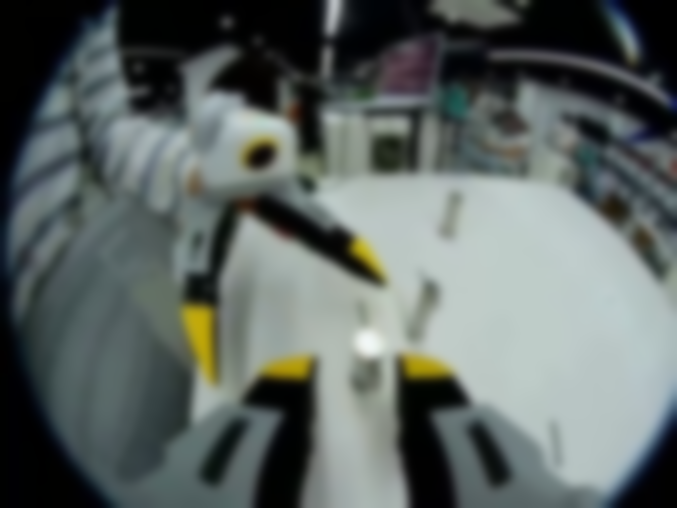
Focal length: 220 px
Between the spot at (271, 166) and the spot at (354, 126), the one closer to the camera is the spot at (271, 166).
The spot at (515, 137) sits 140.5cm from the camera.
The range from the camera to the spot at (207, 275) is 11.9cm.
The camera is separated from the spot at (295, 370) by 8.6cm.
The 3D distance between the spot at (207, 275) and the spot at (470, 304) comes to 23.8cm.
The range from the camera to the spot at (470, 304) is 20.8cm.
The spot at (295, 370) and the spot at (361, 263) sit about 11.8cm from each other.
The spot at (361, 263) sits 19.1cm from the camera.
